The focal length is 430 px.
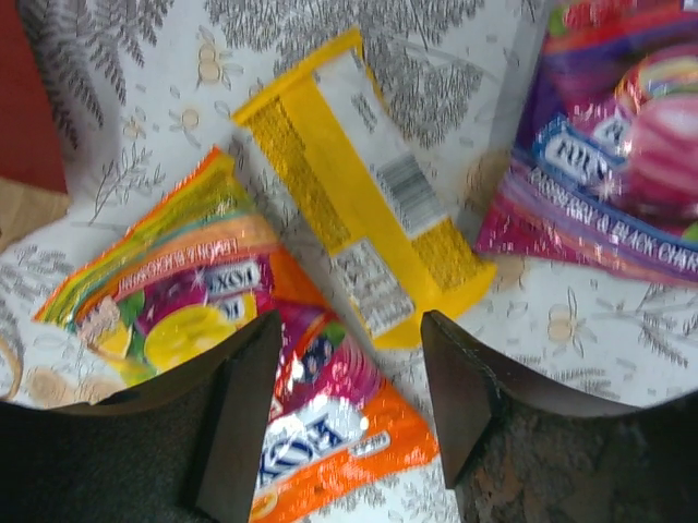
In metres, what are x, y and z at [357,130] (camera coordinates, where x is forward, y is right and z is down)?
(0.173, 0.002, -0.055)

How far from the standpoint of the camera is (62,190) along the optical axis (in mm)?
178

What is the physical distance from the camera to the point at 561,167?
0.159 metres

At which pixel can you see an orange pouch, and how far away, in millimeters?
[327, 436], 204 millimeters

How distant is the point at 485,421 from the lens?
3.01 inches

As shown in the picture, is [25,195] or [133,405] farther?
[25,195]

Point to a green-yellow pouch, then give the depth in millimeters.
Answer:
[163,294], 199 millimeters

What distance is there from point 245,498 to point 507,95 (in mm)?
174

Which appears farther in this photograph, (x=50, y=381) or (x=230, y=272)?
(x=50, y=381)

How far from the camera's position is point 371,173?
6.86 inches

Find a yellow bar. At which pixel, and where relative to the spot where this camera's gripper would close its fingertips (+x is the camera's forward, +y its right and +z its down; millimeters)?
[349, 207], offset (29, -1, -43)

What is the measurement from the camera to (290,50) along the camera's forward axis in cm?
19.0

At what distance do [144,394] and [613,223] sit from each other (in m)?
0.165

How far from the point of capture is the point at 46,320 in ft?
0.718

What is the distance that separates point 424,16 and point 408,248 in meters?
0.097

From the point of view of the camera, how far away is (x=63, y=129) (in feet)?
0.717

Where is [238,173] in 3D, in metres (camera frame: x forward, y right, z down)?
(0.207, -0.056, -0.045)

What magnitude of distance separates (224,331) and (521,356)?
139mm

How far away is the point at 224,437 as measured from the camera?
0.085m
